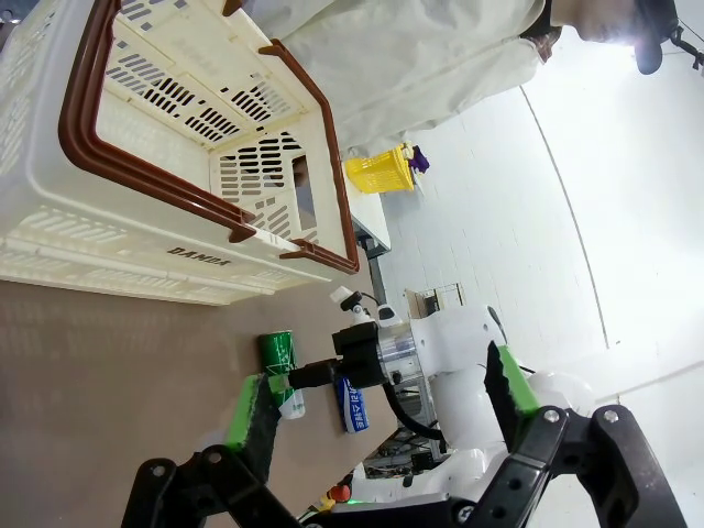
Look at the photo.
Input: Can you see whether the point at [579, 83] or the small yellow basket at [380, 169] is farther from the camera?
Output: The point at [579, 83]
Input: Give me the difference in range between the point at [420, 272] and the point at [256, 244], the first being farther. Measure in centimetres. Roughly is fine. Spell it out.
Output: Four hundred seventy centimetres
Input: Work out how far the point at [656, 184] is from the camera's viewpoint. Measure in centimetres. Roughly is fine. Spell it out.
Output: Three hundred eighty-eight centimetres
